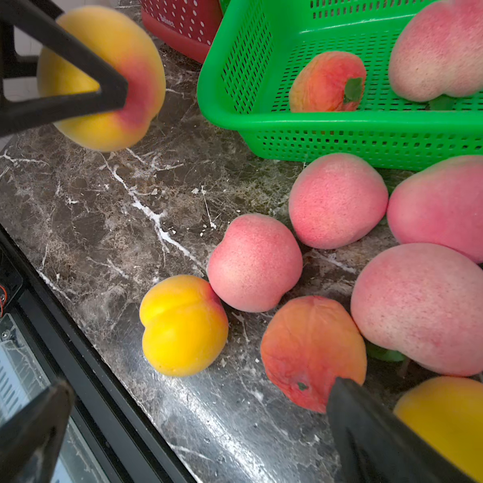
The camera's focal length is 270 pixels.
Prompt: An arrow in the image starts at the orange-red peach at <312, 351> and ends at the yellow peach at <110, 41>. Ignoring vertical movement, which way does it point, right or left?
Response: left

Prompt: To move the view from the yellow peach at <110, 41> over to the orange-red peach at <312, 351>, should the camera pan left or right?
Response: right

